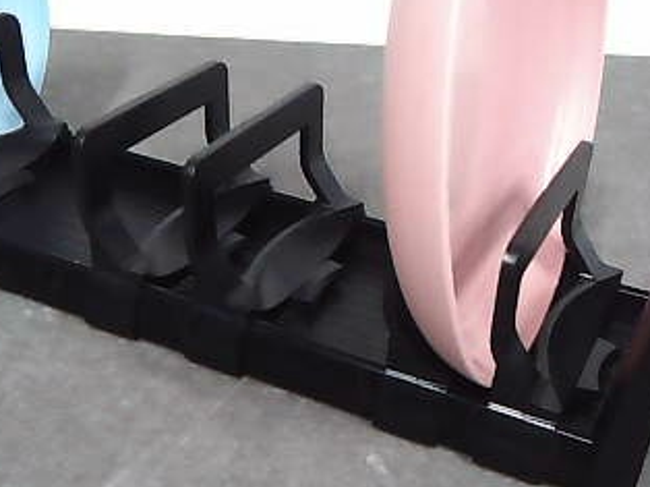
**I'm checking: pixel (622, 442) further than 100mm from the camera? (Y/N)**
Y.

**How much further away from here is pixel (174, 1) than pixel (38, 280) (mm)? A rough figure will do. Just the number.**
324

**Measure the straight-line distance from pixel (622, 442) to pixel (220, 69). Report lengths in mm. A rough figure will do. Just the number.**
234

**how far away is pixel (220, 69) from the camera in this shot
Report lengths in mm. A rough figure will do. Just the number.**
418

**If I'm looking through this camera, how far away is pixel (222, 270) (mm)? A rough figure will do. Just the number.**
345

**What's the depth of pixel (417, 338) in this frame (mm)? A rough figure will do. Just the number.**
317

**please estimate depth for pixel (245, 305)
Report lengths in mm. A rough figure will do. Just the number.**
343

